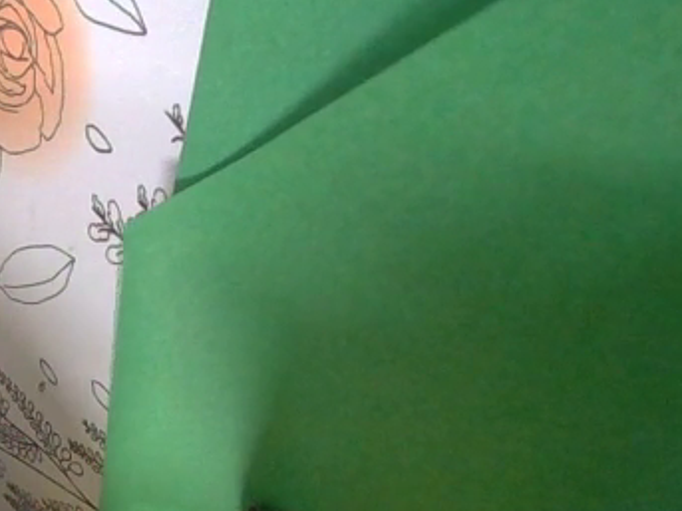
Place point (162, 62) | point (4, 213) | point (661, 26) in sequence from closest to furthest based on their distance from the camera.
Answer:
1. point (661, 26)
2. point (162, 62)
3. point (4, 213)

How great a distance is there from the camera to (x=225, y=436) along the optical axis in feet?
0.293

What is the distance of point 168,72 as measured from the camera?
0.080m

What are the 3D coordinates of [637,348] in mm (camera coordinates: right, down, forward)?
(22, 7, 61)

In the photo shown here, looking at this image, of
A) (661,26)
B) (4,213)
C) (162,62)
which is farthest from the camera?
(4,213)

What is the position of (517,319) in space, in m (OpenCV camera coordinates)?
(0.014, 0.005, 0.065)

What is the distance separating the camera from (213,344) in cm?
8.6

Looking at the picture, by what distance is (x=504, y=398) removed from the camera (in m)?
0.068

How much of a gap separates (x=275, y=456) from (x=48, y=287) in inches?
1.67

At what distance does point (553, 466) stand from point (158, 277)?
0.047 metres

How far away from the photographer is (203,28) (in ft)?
0.249

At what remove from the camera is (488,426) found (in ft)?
0.227

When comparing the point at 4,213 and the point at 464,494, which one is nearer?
the point at 464,494

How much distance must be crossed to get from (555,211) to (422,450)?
27mm

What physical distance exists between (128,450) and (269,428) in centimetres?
2.8

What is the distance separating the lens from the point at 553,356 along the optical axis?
6.4 centimetres

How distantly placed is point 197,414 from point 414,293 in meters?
0.035

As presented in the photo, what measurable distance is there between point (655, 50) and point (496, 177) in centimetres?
1.4

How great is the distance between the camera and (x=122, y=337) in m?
0.096

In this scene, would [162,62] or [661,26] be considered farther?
[162,62]

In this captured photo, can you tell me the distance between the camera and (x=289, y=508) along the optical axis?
87mm

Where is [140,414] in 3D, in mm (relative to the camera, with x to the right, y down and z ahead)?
(-26, 21, 98)

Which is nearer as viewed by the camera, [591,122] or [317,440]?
[591,122]
